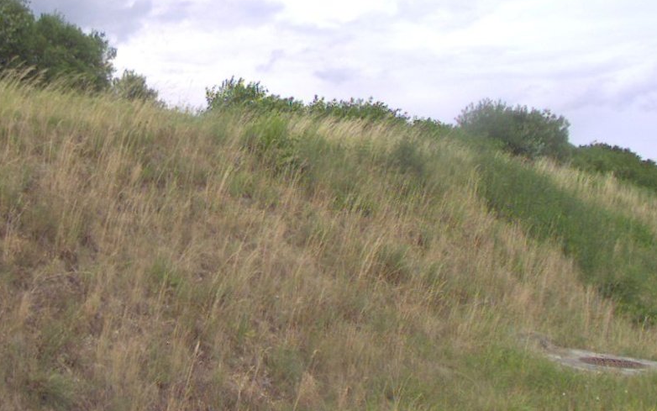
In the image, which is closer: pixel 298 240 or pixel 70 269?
pixel 70 269

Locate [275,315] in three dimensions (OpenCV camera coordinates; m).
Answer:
(-0.59, 1.20, 9.47)

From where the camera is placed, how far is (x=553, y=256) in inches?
726

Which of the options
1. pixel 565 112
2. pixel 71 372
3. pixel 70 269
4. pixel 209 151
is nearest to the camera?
pixel 71 372

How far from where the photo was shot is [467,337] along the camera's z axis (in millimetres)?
11382

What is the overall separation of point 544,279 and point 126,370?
37.0 ft

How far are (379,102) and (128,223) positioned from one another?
30.2 meters

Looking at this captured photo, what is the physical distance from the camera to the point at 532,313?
14.1 meters

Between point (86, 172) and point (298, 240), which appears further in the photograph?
point (298, 240)

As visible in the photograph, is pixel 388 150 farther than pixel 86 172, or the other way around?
pixel 388 150

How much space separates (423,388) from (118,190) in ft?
13.0

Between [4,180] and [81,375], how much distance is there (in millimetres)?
2696

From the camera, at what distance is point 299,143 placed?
15.0m

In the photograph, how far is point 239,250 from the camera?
9876 millimetres

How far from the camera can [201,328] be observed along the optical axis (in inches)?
326

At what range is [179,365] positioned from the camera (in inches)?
297

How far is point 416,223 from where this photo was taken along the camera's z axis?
619 inches

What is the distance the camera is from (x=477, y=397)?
30.6 feet

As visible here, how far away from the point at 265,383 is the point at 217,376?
705 mm

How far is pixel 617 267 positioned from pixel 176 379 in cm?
1544

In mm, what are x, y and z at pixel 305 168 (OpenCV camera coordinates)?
(-415, -599, 14462)

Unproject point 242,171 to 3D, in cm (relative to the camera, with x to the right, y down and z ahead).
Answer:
(-128, -49, 1243)

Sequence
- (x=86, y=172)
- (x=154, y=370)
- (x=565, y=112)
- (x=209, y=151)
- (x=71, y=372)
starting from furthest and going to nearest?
(x=565, y=112), (x=209, y=151), (x=86, y=172), (x=154, y=370), (x=71, y=372)
